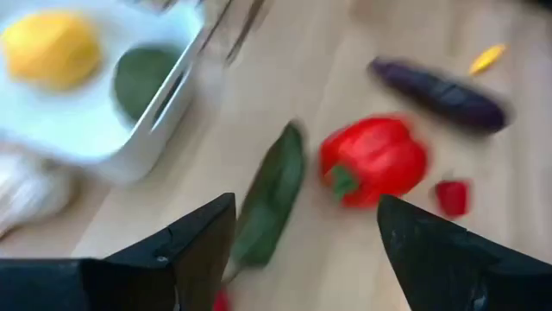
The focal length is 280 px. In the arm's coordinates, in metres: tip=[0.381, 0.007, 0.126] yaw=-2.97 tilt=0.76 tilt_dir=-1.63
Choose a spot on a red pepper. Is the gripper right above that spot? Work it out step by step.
Red pepper: at (373, 156)
Spot straight below the gripper: (263, 237)
Error right in the picture ≈ 0.079 m
Error up in the picture ≈ 0.057 m
Picture right, in the arm's axes = (cos(yaw), sin(yaw)) = (cos(-2.97), sin(-2.97)) = (-0.985, -0.171)
Picture up, in the arm's axes = (-sin(yaw), cos(yaw)) = (0.171, -0.985)
Move = error right × picture right + error up × picture up = 0.079 × (-0.985, -0.171) + 0.057 × (0.171, -0.985) = (-0.068, -0.070) m
Goal = tip + move = (0.381, 0.007) + (-0.068, -0.070) = (0.313, -0.063) m
Distance to move = √((-0.068)² + (-0.070)²) = 0.098 m
Lined up (within 0.02 m)? 0.098 ≥ 0.02, so no
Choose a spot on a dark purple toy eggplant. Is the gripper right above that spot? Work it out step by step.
Dark purple toy eggplant: at (459, 103)
Spot straight below the gripper: (263, 237)
Error right in the picture ≈ 0.212 m
Error up in the picture ≈ 0.144 m
Picture right, in the arm's axes = (cos(yaw), sin(yaw)) = (cos(-2.97), sin(-2.97)) = (-0.985, -0.171)
Picture up, in the arm's axes = (-sin(yaw), cos(yaw)) = (0.171, -0.985)
Move = error right × picture right + error up × picture up = 0.212 × (-0.985, -0.171) + 0.144 × (0.171, -0.985) = (-0.184, -0.178) m
Goal = tip + move = (0.381, 0.007) + (-0.184, -0.178) = (0.197, -0.171) m
Distance to move = √((-0.184)² + (-0.178)²) = 0.256 m
Lined up (within 0.02 m)? 0.256 ≥ 0.02, so no
